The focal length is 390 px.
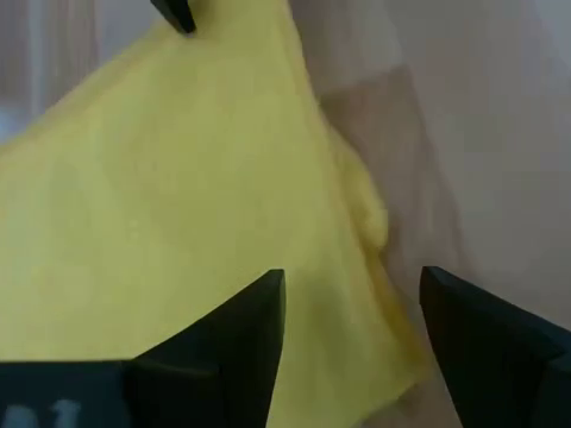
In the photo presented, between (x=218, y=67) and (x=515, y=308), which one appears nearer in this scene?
(x=515, y=308)

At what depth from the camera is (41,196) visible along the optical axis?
0.183 m

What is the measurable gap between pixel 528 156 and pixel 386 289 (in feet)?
0.199

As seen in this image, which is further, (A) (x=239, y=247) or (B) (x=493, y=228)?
(A) (x=239, y=247)

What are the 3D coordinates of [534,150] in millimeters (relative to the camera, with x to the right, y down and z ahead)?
(77, -20, 113)

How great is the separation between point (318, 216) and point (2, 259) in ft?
0.492

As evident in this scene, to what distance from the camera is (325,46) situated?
0.151 m

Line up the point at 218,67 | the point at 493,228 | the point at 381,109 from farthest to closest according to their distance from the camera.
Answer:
the point at 218,67 > the point at 381,109 > the point at 493,228

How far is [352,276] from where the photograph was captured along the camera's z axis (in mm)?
119

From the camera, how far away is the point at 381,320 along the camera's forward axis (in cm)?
11.4

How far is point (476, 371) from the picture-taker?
7.2 centimetres

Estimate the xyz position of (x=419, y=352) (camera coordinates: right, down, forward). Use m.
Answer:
(0.040, 0.042, 0.113)

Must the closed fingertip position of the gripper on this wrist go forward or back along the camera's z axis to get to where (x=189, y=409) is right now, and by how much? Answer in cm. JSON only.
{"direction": "back", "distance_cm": 6.1}

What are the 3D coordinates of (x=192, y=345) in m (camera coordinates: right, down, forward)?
(-0.015, 0.022, 0.064)

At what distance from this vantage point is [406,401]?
0.111m

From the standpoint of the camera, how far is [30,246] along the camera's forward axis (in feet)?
0.585

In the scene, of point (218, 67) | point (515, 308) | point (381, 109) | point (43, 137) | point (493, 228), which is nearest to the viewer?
point (515, 308)

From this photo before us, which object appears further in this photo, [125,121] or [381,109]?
[125,121]

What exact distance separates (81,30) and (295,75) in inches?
5.43

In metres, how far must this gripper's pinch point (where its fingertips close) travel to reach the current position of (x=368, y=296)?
0.012

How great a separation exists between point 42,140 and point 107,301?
3.52 inches

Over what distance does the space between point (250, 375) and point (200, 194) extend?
0.091 meters

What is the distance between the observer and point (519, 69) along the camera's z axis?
121 mm

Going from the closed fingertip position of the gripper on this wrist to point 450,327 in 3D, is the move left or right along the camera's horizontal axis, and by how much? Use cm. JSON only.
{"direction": "right", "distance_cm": 1.8}

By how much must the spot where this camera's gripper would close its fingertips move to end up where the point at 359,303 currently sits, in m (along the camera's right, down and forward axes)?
(0.004, 0.008, 0.009)

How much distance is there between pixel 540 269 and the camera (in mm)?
106

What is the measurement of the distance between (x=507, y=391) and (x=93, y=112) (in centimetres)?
18.8
